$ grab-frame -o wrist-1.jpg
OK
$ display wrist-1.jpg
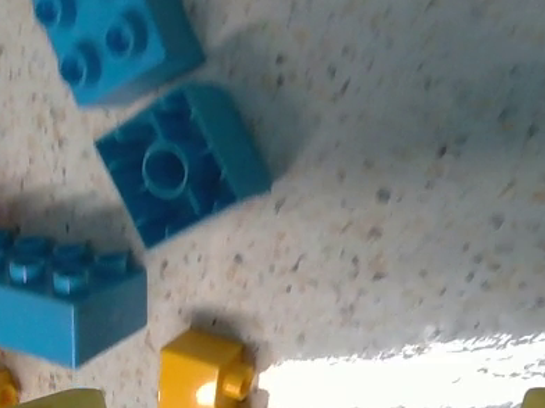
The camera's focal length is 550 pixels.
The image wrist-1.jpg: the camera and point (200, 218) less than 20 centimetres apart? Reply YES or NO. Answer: YES.
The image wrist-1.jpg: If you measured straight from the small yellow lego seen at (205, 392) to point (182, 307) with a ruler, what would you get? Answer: 2.8 centimetres.
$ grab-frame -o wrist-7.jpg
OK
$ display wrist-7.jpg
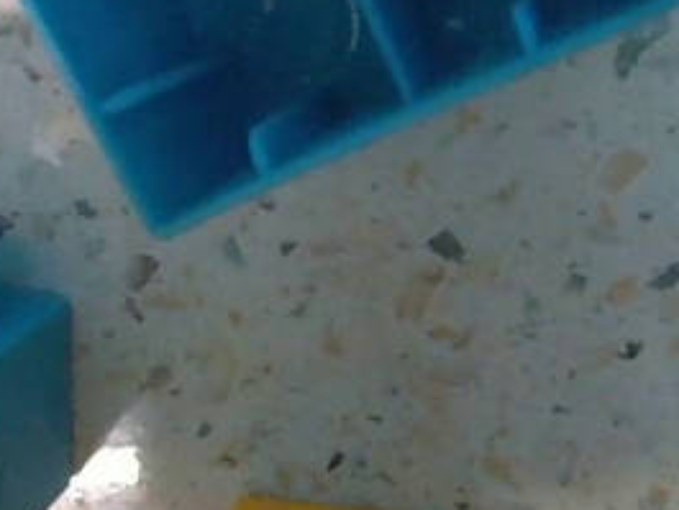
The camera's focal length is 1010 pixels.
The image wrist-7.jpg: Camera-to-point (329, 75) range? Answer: 7.6 centimetres.
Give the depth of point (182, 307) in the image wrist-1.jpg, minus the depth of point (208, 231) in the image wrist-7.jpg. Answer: 8.5 centimetres.
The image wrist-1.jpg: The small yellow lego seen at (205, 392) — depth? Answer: 15.2 centimetres.
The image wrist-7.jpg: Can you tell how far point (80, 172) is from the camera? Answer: 8.5 centimetres.
